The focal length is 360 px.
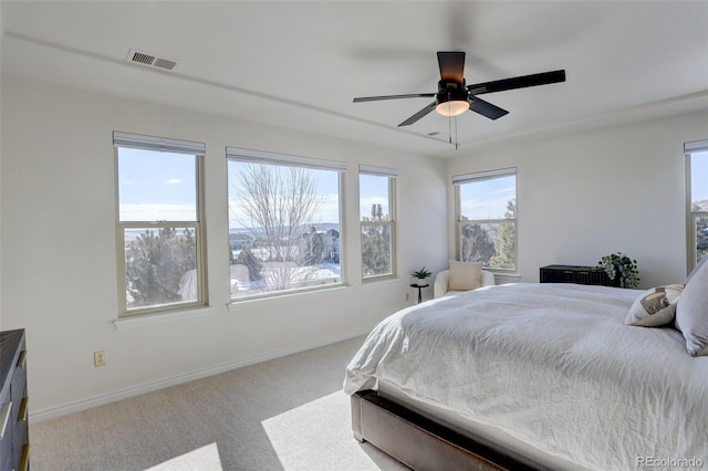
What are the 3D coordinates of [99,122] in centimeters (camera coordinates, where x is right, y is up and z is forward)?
(-197, 88, 278)

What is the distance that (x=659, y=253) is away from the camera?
12.4 ft

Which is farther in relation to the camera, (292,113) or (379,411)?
(292,113)

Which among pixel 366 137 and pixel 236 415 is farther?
pixel 366 137

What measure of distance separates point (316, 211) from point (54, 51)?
8.43 feet

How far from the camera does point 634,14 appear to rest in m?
1.97

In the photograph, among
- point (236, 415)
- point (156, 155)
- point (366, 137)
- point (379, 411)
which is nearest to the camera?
point (379, 411)

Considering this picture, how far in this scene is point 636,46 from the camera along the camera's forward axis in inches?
90.4

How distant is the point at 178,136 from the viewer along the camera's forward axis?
3.14 metres

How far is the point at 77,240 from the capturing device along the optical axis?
2.69 m

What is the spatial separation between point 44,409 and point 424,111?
134 inches

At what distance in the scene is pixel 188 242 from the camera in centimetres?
329

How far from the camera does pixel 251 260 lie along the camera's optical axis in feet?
12.1

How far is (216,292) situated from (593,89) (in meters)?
3.72

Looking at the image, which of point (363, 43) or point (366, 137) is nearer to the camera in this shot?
point (363, 43)

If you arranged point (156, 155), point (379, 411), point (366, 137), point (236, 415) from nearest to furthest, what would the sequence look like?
point (379, 411), point (236, 415), point (156, 155), point (366, 137)

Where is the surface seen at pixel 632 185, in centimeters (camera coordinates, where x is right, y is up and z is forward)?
(307, 56, 396)

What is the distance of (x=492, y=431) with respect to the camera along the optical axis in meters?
1.58

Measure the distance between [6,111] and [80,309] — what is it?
1452 mm

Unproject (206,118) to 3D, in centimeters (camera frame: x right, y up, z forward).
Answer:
(-136, 107, 331)

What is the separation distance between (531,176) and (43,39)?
4.94 metres

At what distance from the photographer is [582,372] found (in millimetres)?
1354

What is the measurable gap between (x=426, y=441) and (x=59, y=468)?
204 centimetres
